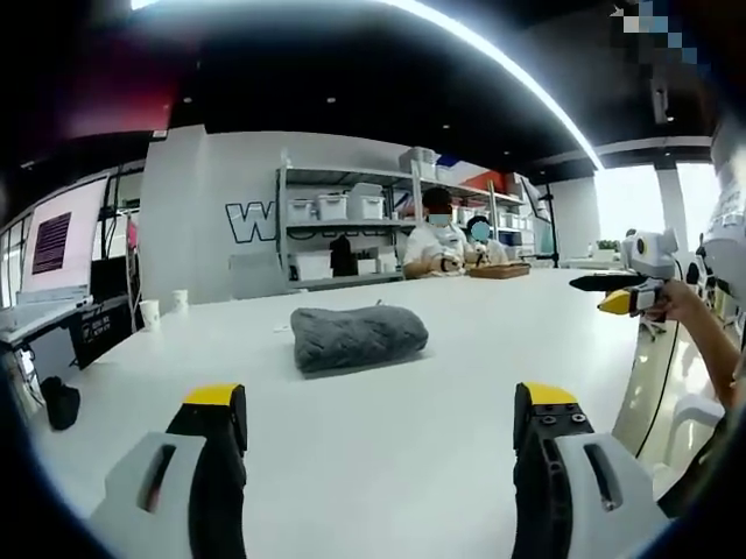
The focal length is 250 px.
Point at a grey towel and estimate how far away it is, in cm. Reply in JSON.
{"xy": [356, 337], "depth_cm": 34.1}
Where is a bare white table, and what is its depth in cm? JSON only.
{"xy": [373, 466], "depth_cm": 15.2}
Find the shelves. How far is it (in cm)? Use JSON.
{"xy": [338, 223], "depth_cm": 231.7}
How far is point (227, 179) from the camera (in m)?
2.294
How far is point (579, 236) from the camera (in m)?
3.857
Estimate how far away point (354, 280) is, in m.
2.487
